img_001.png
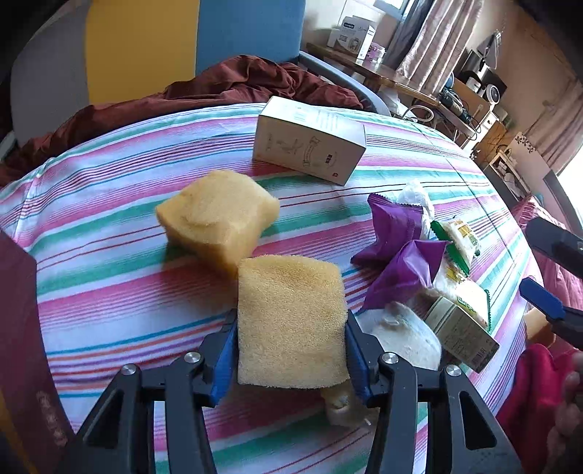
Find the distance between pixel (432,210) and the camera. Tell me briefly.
18.4 cm, roughly.
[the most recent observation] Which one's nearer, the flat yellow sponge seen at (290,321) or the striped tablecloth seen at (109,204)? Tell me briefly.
Looks like the flat yellow sponge.
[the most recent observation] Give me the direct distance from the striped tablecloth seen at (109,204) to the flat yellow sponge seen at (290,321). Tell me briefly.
17.6 cm
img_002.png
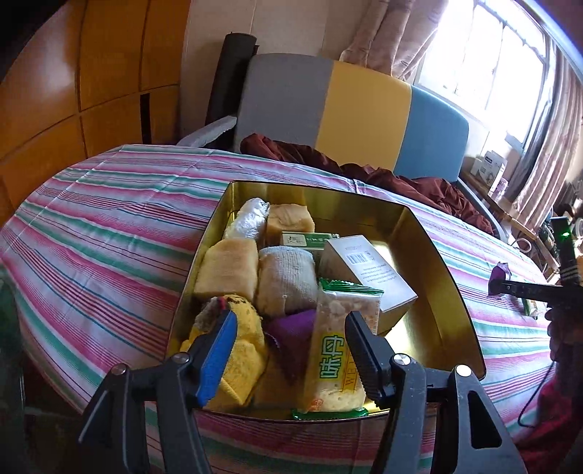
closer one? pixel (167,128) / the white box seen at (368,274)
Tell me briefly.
The white box seen at (368,274) is closer to the camera.
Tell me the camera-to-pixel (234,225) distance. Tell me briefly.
Maybe 24.7 cm.
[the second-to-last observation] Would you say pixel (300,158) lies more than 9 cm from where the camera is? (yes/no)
Yes.
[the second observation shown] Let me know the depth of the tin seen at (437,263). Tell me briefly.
Depth: 23.9 cm.
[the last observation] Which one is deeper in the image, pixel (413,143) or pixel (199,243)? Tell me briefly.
Pixel (413,143) is further.
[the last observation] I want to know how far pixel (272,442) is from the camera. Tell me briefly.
That's 12.9 cm.
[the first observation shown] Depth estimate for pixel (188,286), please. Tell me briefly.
Maybe 13.2 cm.
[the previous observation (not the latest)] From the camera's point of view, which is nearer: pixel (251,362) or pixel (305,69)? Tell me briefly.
It's pixel (251,362).
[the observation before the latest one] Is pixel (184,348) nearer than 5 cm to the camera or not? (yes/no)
No.
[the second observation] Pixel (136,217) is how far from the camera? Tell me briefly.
It's 29.1 cm away.
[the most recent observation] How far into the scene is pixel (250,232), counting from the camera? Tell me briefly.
Looks like 25.3 cm.
